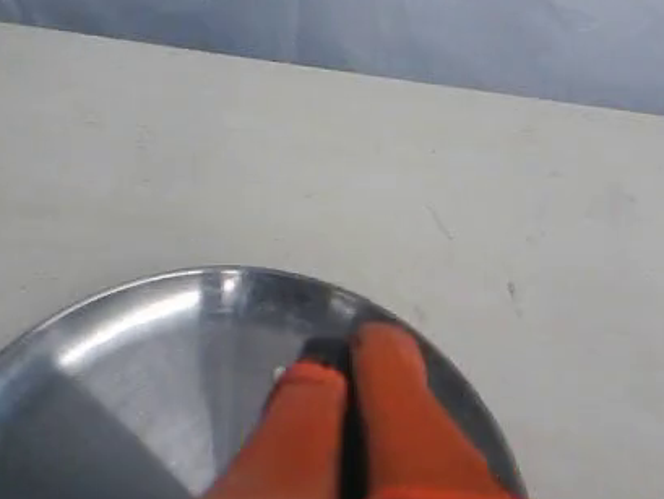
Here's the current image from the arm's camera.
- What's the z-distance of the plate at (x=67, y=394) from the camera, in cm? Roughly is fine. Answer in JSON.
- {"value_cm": 37}
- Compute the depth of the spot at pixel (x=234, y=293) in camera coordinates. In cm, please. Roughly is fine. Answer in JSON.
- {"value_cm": 41}
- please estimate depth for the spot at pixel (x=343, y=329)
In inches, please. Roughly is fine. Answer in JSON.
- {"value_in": 16}
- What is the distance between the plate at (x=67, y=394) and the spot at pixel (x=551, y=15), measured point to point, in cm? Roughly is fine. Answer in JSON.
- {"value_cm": 45}
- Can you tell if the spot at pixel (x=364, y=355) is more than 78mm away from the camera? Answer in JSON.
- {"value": true}
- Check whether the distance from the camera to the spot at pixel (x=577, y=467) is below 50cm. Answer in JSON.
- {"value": true}
